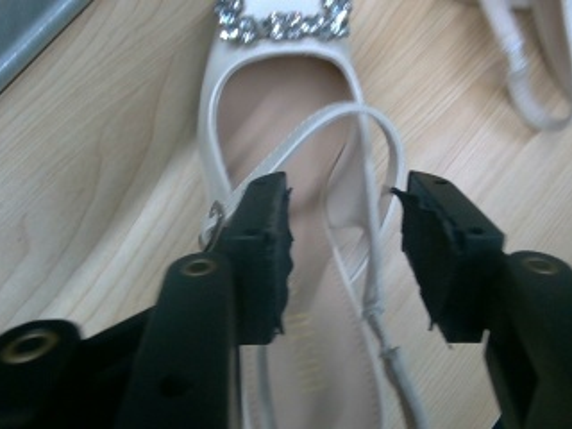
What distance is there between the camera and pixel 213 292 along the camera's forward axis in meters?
0.071

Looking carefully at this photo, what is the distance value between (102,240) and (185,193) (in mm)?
46

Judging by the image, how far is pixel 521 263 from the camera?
0.071 m

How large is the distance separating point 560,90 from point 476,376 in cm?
17.2

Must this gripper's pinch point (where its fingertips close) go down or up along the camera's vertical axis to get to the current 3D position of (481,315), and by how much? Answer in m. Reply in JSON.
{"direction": "down", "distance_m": 0.026}

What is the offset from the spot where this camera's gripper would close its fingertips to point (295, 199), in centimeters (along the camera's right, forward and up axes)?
(-0.9, 9.8, 0.3)

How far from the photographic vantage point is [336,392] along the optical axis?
20.1 cm

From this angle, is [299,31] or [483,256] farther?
[299,31]

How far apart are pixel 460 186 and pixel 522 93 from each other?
0.064 meters

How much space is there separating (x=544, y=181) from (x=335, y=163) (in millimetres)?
123

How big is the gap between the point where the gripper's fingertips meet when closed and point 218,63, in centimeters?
10.2

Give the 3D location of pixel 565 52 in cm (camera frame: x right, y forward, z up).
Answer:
(14.9, 19.3, 8.7)

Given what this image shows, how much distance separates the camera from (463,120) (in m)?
0.210

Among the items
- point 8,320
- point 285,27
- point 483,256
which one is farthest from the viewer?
point 8,320

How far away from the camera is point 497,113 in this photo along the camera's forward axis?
211mm

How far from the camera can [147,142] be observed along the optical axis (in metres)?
0.204

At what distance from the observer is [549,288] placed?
6.4cm

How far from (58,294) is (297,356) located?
0.400ft

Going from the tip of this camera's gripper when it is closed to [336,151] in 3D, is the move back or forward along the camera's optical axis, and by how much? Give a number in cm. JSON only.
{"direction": "forward", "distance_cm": 9.7}

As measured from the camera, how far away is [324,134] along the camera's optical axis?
203 millimetres

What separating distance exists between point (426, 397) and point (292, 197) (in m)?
0.130

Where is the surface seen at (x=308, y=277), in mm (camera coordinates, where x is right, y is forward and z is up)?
(12, 203, -33)

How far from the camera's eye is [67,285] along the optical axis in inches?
7.86

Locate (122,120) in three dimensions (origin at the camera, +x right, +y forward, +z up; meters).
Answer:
(-0.082, 0.204, 0.047)

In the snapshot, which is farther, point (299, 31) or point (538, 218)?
point (538, 218)

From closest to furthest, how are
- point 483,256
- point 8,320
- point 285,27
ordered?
point 483,256
point 285,27
point 8,320
